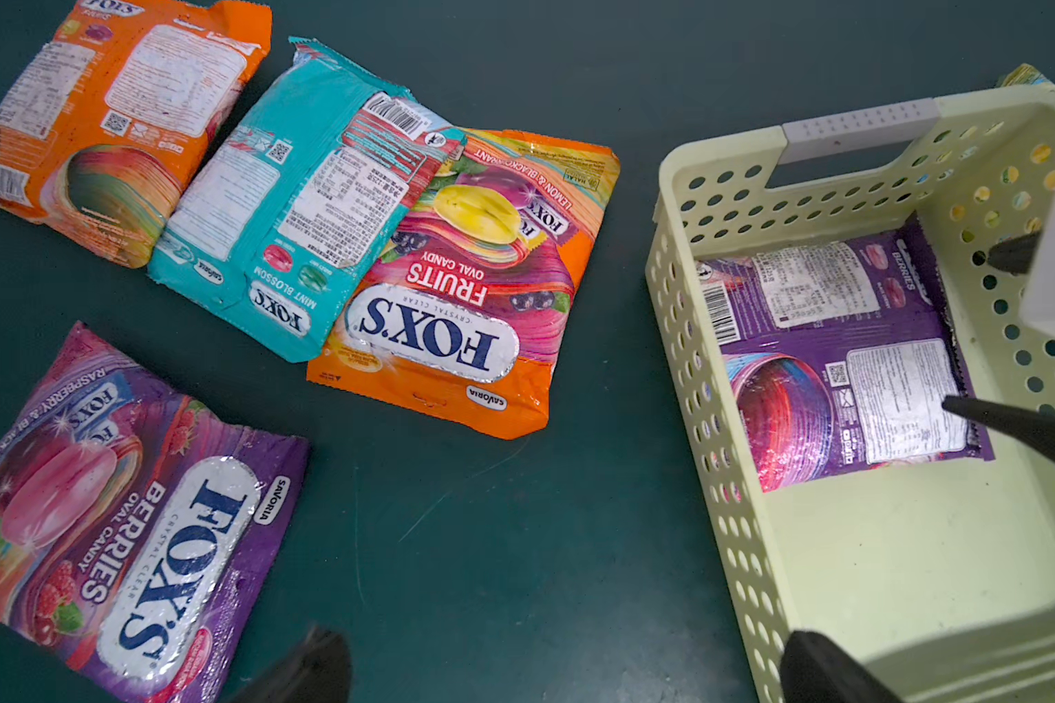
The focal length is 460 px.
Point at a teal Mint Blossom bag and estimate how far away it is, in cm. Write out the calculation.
Pixel: (285, 210)
Opposite edges: (224, 320), (388, 82)
Size in pixels = √((388 − 224)² + (320 − 82)²) = 289 px
True size ≈ 16.2 cm
Depth = focal length × true size / size in pixels = 460 × 16.2 / 289 = 25.8 cm
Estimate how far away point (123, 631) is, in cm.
20.6
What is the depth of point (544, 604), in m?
0.243
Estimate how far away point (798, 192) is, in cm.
25.1
